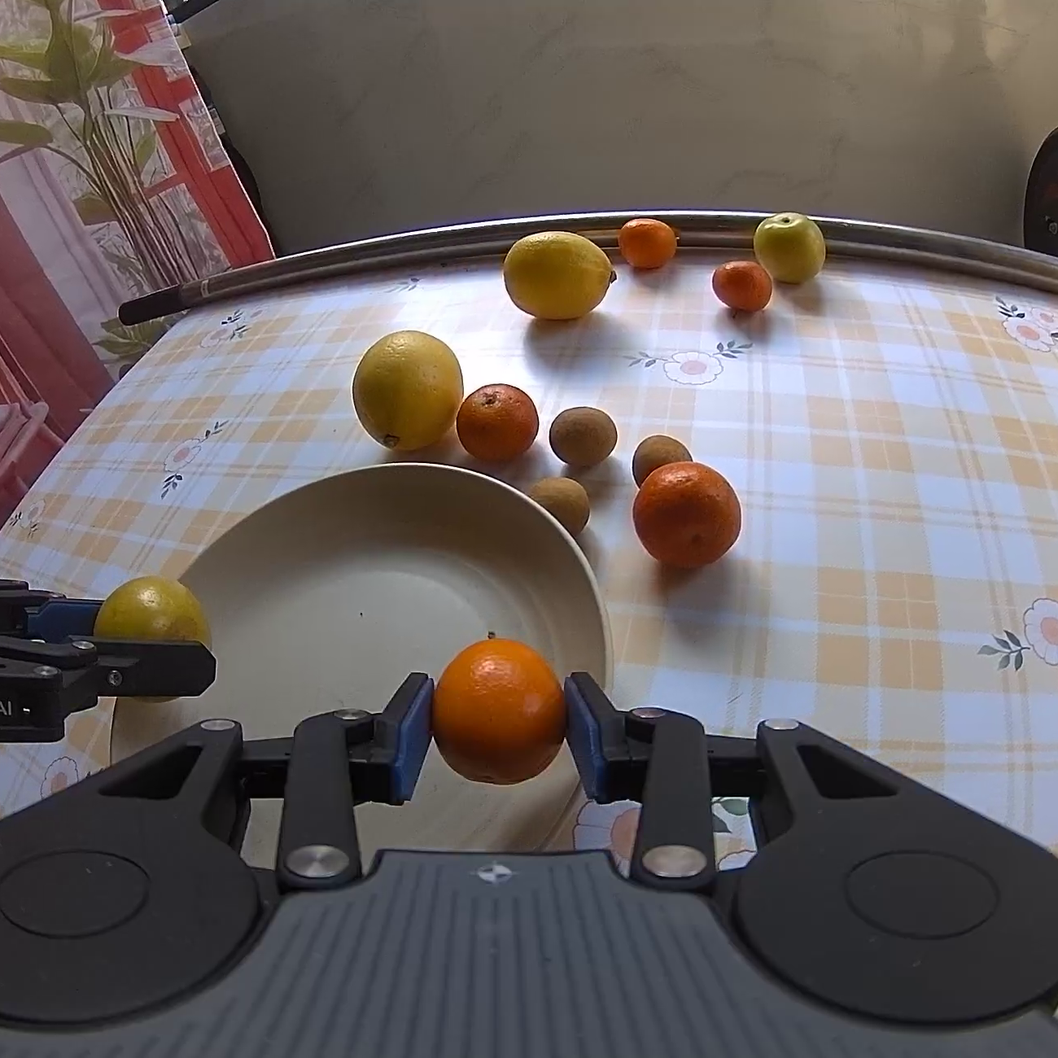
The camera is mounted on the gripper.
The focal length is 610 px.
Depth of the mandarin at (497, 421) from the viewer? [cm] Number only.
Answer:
26.5
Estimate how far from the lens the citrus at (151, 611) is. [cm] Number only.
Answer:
18.9
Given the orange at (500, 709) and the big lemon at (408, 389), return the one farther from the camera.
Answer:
big lemon
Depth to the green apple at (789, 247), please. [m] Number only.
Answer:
0.308
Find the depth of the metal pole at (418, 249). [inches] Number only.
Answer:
17.8
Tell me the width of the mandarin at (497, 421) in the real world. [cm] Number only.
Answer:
3.7
